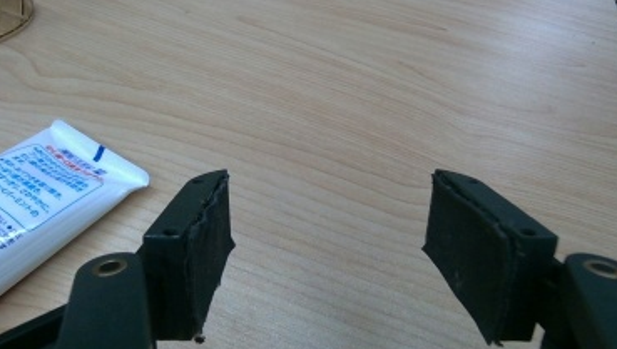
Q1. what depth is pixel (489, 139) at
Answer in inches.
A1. 8.0 inches from the camera.

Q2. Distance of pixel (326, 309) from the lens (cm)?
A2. Maybe 13.9 centimetres.

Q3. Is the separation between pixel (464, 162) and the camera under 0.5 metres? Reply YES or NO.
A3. YES

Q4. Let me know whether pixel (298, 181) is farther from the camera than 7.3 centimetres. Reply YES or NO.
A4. YES

